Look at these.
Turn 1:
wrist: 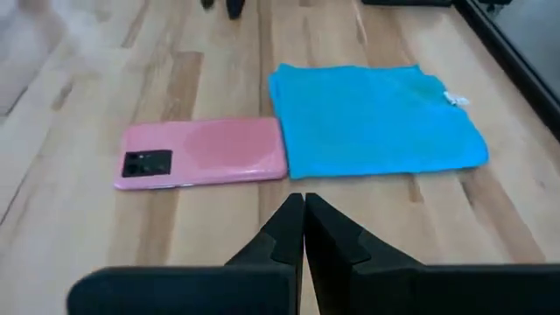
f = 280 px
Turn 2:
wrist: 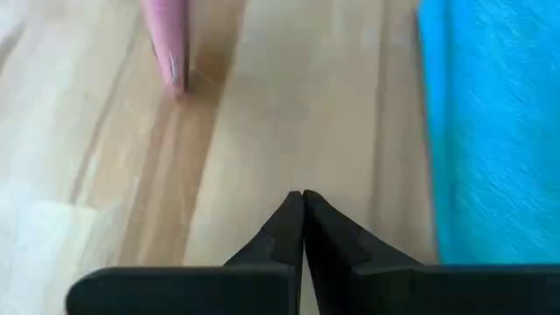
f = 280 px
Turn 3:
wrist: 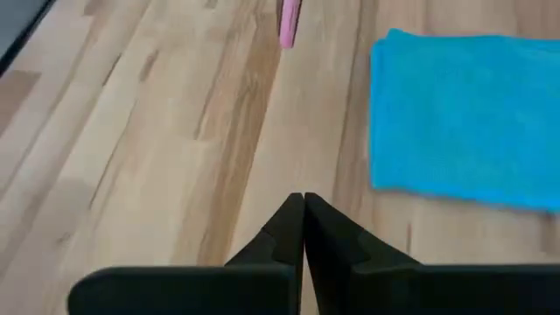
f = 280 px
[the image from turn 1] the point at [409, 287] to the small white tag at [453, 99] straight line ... 0.359 m
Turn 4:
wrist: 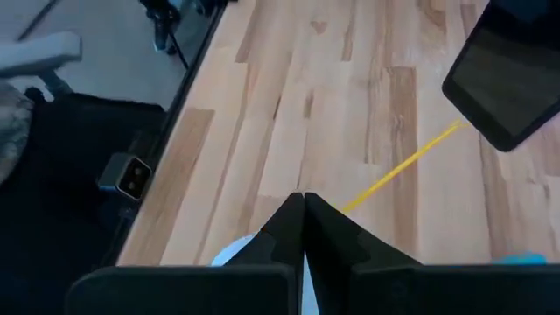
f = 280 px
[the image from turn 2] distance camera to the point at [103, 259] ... 0.108 m
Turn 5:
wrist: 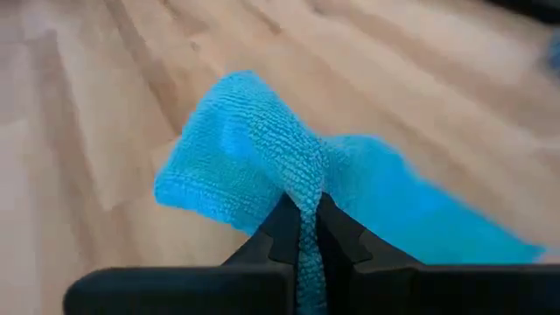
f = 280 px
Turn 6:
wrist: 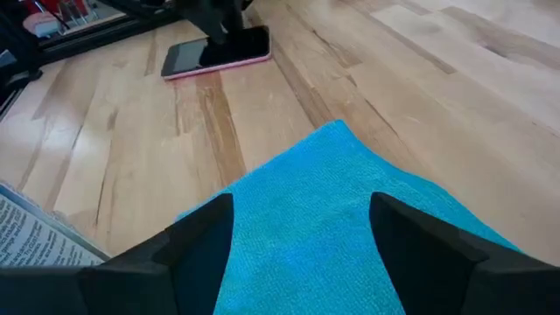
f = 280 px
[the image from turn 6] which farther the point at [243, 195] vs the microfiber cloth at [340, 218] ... The point at [243, 195]
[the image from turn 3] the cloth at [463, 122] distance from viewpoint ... 0.212 m
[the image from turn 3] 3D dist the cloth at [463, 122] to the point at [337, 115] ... 0.095 m
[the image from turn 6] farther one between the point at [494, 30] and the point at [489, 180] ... The point at [494, 30]
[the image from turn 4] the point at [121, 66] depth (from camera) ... 1.357 m
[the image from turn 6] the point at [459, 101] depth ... 0.246 m
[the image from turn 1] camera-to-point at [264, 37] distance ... 0.382 m
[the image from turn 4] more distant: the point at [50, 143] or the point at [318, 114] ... The point at [50, 143]
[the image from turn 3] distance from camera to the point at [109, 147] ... 0.261 m
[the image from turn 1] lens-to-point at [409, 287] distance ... 0.038 m
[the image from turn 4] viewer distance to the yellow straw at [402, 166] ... 0.298 m
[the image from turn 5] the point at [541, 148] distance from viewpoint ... 0.203 m
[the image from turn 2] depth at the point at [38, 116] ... 0.126 m
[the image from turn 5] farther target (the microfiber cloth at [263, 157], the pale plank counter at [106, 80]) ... The pale plank counter
